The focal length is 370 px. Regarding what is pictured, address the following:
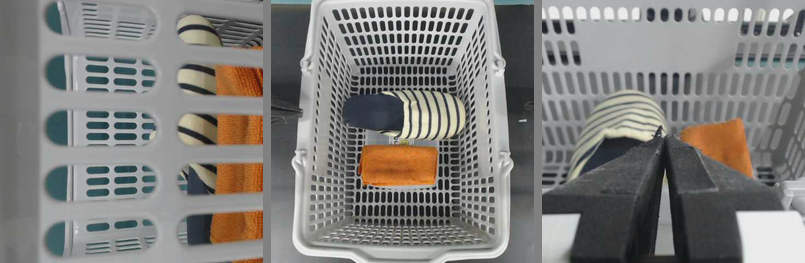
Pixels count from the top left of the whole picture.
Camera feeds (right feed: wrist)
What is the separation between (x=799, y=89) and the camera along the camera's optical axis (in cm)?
50.4

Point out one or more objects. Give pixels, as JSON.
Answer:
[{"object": "cloth", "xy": [721, 143]}]

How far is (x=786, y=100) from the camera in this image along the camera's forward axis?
51.8 cm

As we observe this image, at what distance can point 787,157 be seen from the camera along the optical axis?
0.55 m

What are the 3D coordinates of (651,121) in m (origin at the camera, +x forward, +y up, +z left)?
(0.424, 0.012, 0.026)

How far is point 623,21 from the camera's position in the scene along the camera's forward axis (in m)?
0.42

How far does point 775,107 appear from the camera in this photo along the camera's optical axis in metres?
0.53

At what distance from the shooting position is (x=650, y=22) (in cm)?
41.8

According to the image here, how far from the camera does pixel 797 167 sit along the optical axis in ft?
1.68

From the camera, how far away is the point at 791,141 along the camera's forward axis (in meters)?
0.54

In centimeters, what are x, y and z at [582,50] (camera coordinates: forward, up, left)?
(43.9, 9.7, 10.9)
